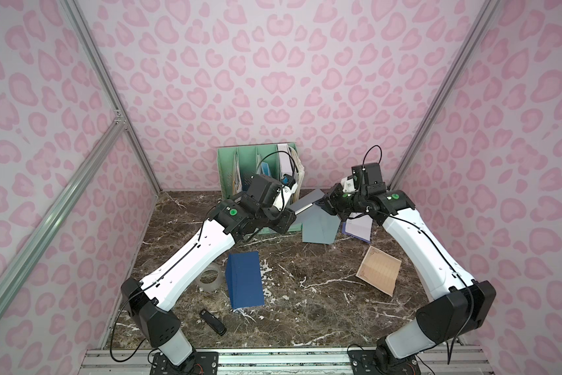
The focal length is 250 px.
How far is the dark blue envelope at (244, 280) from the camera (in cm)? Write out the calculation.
Endpoints: (227, 283), (261, 278)
Real size ≈ 12.7 cm
Size in pixels = √((261 - 227)² + (283 - 278)²) = 34 px
Depth = focal length · real size / size in pixels = 250 · 12.7 / 34 = 93.4 cm
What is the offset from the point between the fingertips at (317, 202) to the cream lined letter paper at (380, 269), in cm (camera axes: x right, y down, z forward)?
28.3, 25.6, 16.1
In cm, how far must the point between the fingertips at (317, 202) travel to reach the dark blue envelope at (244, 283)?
40.6
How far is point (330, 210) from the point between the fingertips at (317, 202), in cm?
8.4
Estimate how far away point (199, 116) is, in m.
0.987
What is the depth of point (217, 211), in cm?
50.8
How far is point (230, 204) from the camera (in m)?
0.514
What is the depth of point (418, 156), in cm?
106.3
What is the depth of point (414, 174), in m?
1.113
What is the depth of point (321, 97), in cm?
93.6
